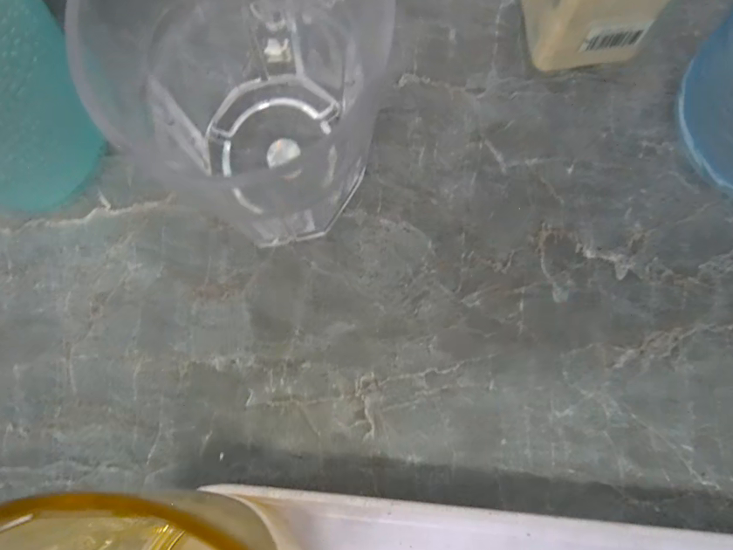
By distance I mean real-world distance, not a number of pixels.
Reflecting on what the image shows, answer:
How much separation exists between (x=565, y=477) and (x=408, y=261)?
9.6 cm

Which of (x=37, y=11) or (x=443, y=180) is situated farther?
(x=443, y=180)

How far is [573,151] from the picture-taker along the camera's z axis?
0.240 m

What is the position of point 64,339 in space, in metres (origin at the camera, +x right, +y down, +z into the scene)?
(-0.120, 0.024, 0.226)

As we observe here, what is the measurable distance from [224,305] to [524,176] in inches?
4.97

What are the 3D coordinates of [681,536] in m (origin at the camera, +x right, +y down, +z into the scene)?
(0.113, 0.089, 0.208)

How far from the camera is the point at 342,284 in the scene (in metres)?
0.230

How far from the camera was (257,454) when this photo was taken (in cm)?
21.7

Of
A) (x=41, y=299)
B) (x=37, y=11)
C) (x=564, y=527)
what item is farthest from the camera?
(x=41, y=299)

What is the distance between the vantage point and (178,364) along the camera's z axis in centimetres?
22.4

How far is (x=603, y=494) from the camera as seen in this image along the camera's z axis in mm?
213

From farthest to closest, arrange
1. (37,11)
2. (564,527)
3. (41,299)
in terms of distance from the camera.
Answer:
(41,299)
(564,527)
(37,11)

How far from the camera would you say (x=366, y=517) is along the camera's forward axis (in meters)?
0.210

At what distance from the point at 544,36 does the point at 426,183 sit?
0.063 metres

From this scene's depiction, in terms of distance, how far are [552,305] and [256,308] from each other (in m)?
0.114

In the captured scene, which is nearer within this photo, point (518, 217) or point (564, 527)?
point (564, 527)

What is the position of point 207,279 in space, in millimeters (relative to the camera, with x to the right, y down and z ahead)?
(-63, 3, 231)

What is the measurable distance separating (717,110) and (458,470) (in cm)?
14.7

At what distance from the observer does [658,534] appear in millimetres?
208

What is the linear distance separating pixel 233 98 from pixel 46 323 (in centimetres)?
11.3

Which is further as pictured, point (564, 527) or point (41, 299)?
point (41, 299)

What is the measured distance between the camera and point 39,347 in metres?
0.226

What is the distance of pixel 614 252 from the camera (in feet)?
0.761
